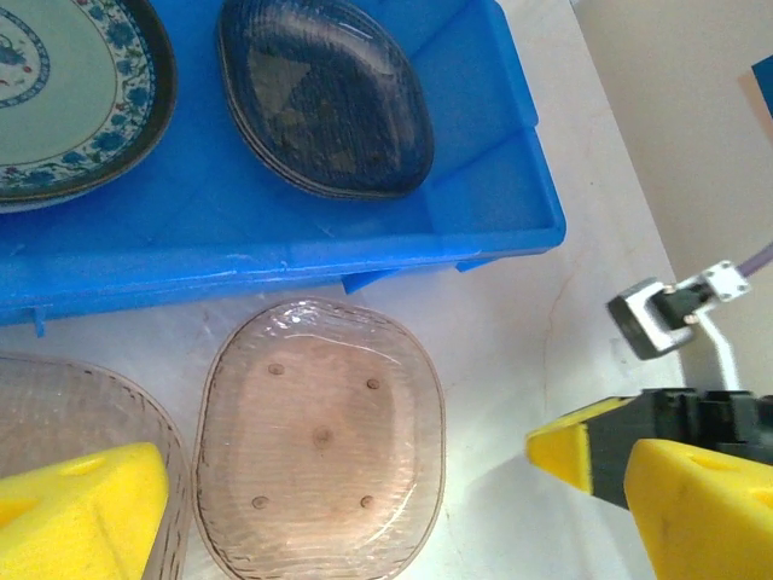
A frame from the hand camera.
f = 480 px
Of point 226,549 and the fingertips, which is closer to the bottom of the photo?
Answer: point 226,549
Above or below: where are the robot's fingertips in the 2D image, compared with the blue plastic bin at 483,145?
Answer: below
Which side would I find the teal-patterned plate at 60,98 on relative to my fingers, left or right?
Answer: left
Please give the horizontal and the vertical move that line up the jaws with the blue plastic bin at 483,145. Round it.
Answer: right by 6 centimetres and up by 2 centimetres
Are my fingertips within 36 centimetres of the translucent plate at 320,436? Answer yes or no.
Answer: yes
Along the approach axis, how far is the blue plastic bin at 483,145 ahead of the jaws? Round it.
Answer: around 24 centimetres
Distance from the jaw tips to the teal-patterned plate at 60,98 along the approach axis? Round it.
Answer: around 16 centimetres
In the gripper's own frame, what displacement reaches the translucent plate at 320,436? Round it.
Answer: left by 4 centimetres, down by 11 centimetres and forward by 13 centimetres
